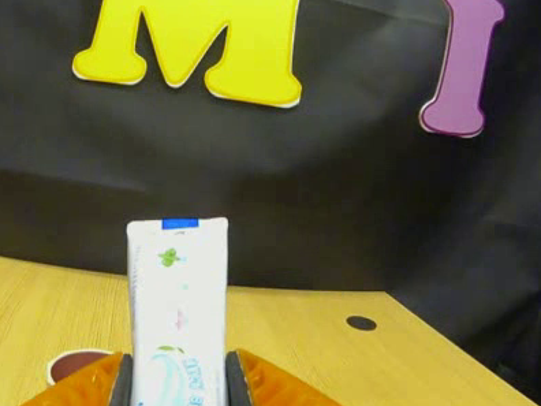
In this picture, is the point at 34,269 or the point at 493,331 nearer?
the point at 34,269

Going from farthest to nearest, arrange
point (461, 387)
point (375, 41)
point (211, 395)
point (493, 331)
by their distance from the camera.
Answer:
1. point (493, 331)
2. point (375, 41)
3. point (461, 387)
4. point (211, 395)

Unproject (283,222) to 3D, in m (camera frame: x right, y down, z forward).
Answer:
(0.021, 0.034, 0.675)

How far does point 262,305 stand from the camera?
2.085 feet

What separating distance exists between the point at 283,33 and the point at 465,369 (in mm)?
594

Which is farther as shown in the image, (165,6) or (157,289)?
(165,6)

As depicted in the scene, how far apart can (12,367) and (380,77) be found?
65.1 centimetres

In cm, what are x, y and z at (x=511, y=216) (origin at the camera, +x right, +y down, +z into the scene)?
(47.4, 3.6, 76.3)

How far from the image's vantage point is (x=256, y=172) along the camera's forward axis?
63.4cm

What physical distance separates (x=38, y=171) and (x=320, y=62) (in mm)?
452

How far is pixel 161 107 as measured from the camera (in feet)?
1.912

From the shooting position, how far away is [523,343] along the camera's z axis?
81.4 cm

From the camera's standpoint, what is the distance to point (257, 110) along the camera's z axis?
61.6cm

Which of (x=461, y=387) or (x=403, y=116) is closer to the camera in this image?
(x=461, y=387)

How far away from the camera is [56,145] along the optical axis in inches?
21.86

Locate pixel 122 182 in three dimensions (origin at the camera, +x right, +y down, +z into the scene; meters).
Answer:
(-0.208, -0.032, 0.592)

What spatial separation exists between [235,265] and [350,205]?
0.212 metres

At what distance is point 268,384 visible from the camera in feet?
0.391

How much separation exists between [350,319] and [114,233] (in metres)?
0.385

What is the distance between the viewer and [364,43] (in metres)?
0.626

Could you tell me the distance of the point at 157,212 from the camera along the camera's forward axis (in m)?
0.618

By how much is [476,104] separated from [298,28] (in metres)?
0.338

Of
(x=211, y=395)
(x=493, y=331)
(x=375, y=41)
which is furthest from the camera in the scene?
(x=493, y=331)
